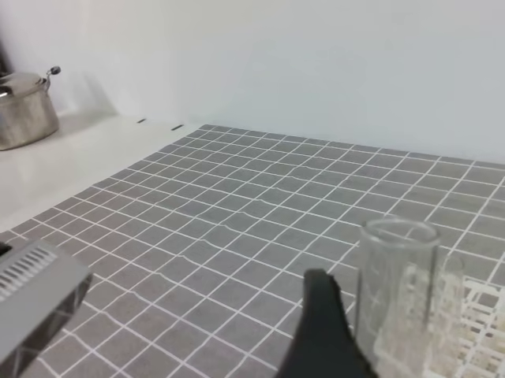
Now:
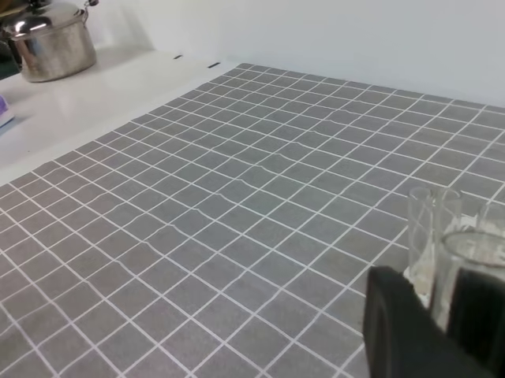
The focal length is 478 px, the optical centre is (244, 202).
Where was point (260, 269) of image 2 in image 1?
[225, 334]
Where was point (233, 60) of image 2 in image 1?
[196, 122]
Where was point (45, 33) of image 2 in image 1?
[6, 102]
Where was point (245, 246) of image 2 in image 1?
[209, 309]
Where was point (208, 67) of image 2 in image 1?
[172, 129]
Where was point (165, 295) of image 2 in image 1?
[124, 370]
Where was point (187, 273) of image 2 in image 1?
[148, 344]
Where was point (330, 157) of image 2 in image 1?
[293, 212]
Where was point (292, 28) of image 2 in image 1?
[250, 90]
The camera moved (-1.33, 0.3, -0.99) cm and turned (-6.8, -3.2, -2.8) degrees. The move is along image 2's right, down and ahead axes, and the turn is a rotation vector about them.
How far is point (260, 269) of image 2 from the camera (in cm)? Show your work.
Same point in image 1: (225, 334)
Lens distortion: small
Corrected for the turn = (225, 334) rotated by (6.8, 3.2, 2.8) degrees = (247, 274)
Disparity in x = 247 - 260 = -13 px
Pixels from centre = 247 - 244 = 3 px
Depth = (focal length * move right - pixels from centre * move ahead) / disparity = (478 * (-1.33) - 3 * (-0.99)) / (-13) = (-635.74 - (-2.97)) / (-13) = -632.77 / (-13) = 48.7 cm
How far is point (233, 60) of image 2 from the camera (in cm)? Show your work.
Same point in image 1: (196, 122)
Lens distortion: small
Corrected for the turn = (196, 122) rotated by (6.8, 3.2, 2.8) degrees = (227, 61)
Disparity in x = 227 - 233 = -6 px, too small to triangulate
Depth ~ 102.3 cm
